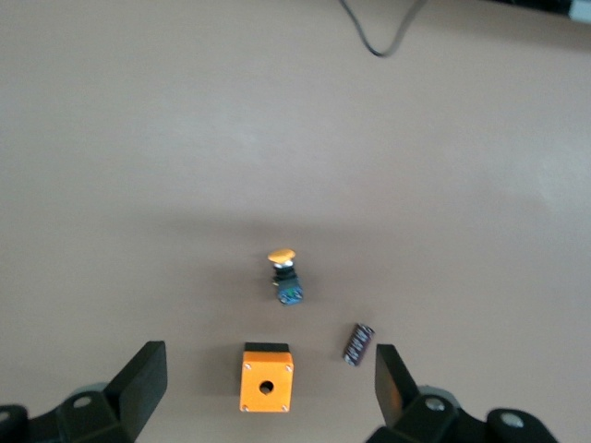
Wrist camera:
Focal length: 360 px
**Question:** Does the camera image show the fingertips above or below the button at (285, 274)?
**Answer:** Below.

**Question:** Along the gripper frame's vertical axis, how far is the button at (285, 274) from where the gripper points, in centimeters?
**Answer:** down by 6.0

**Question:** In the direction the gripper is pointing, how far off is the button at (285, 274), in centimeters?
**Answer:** 36.6

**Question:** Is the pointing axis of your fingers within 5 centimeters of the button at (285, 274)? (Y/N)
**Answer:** N.

